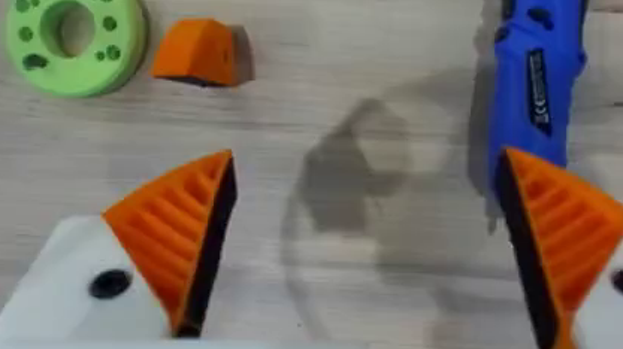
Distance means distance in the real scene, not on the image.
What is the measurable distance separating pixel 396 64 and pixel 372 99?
28 millimetres

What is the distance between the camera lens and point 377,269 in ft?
1.224

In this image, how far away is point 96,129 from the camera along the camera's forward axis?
392 millimetres

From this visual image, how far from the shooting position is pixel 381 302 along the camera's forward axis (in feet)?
1.230

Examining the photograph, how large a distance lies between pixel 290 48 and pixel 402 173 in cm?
11.4

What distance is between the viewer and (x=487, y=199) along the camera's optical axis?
358 mm

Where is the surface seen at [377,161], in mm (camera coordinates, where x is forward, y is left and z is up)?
(366, -45, 9)

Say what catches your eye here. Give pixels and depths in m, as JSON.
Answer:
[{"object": "blue screwdriver", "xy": [546, 14], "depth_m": 0.304}]

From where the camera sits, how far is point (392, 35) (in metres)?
0.357

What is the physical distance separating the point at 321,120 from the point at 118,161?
145mm

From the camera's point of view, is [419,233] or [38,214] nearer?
[419,233]

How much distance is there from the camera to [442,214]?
1.191ft

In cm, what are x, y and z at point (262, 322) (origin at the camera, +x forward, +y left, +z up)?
(38.8, 3.3, -10.2)

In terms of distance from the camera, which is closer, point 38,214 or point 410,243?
point 410,243

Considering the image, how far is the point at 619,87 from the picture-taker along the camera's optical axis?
1.112 feet

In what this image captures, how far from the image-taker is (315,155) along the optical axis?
1.220 feet

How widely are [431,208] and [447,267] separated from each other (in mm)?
42
